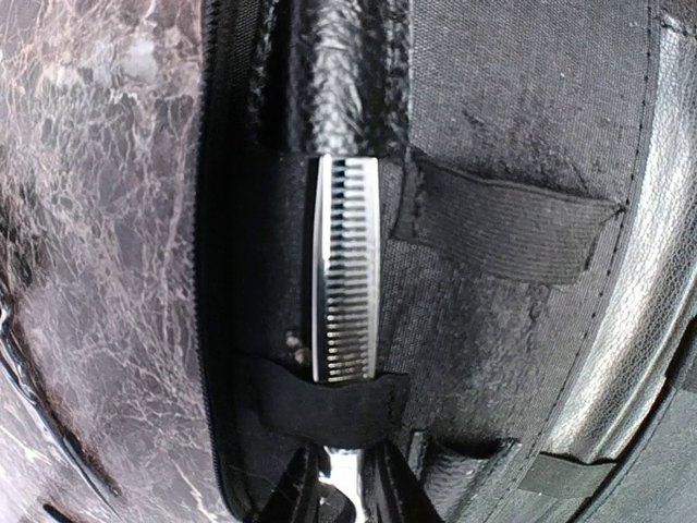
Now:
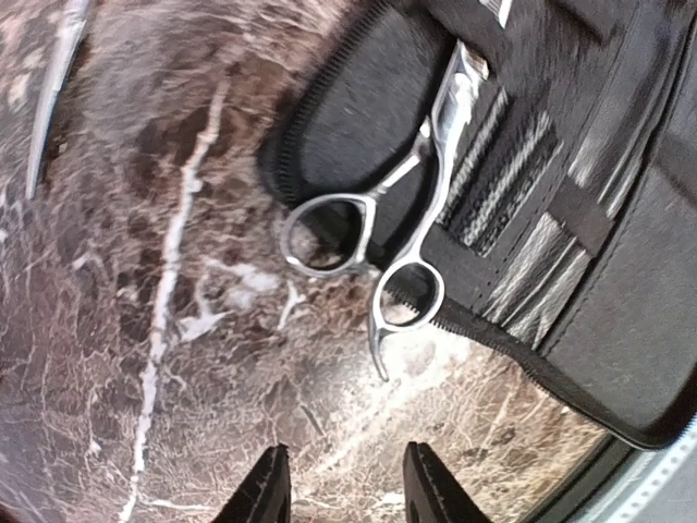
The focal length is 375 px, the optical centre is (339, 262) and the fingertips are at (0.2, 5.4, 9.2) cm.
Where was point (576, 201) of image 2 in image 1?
[554, 473]
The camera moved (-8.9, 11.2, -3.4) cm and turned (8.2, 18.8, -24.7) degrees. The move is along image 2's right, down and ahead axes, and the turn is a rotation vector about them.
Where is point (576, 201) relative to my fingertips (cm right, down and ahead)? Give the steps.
Same point in image 1: (554, 473)
Lens distortion: too large to triangulate
Estimated depth: about 11.9 cm
Right of the camera: about 8.9 cm
Down from the camera: about -2.3 cm
From the fingertips = (right, down, depth) - fingertips = (8.9, -2.3, 11.9) - (0.2, 5.4, 9.2) = (8.7, -7.7, 2.7) cm
Would the fingertips close on that exact spot? no
